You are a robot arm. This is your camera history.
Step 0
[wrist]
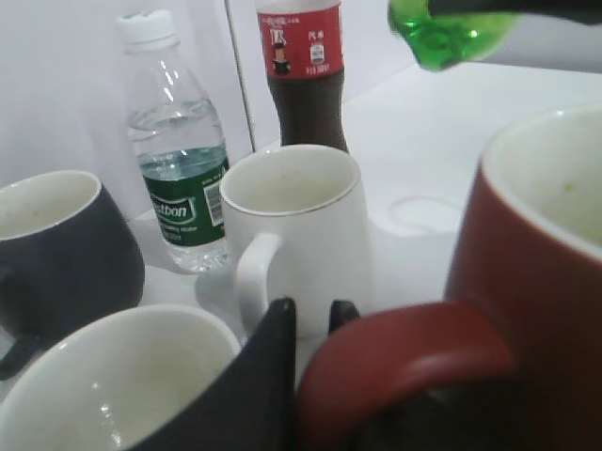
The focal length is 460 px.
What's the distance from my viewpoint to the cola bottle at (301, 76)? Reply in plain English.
The camera is 31.6 cm from the cola bottle at (301, 76).
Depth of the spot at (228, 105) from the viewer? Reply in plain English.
Maybe 43.5 cm.
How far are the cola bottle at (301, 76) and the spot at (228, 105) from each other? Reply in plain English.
approx 13.7 cm
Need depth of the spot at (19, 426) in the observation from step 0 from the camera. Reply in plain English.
14.7 cm or so.
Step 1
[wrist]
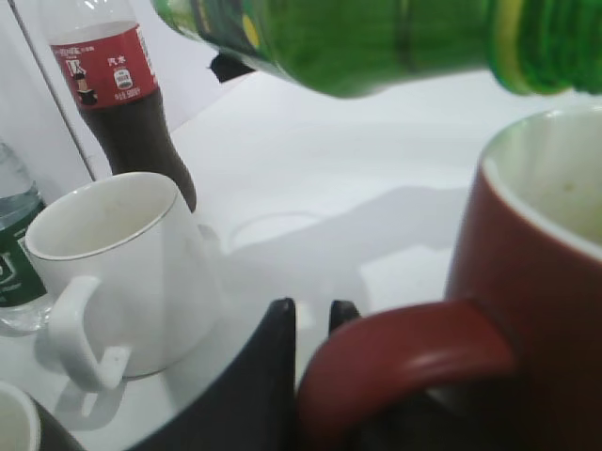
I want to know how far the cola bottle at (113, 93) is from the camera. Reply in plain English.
It's 30.3 cm away.
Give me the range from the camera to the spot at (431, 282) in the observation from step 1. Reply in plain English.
Estimated at 28.1 cm.
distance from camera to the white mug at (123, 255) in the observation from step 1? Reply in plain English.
Its depth is about 21.6 cm.
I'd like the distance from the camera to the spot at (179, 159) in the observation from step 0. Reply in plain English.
I'd estimate 27.9 cm.
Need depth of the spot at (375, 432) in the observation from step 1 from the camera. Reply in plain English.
It's about 6.5 cm away.
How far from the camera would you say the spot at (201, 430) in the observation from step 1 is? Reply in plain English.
Its depth is about 6.5 cm.
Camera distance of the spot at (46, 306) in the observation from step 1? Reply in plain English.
Depth: 28.4 cm.
